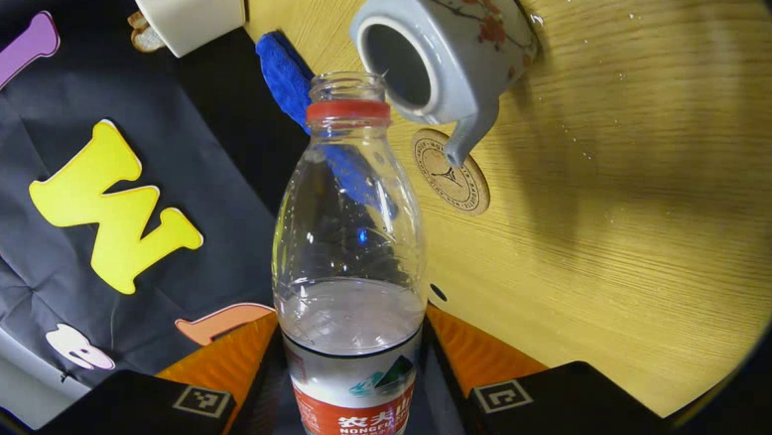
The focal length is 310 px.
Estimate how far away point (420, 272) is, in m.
0.10
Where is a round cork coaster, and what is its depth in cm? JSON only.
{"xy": [460, 187], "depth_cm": 35.1}
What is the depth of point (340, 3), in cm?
29.5
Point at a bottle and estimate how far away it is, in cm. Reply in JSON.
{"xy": [350, 301], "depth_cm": 9.2}
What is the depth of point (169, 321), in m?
0.60
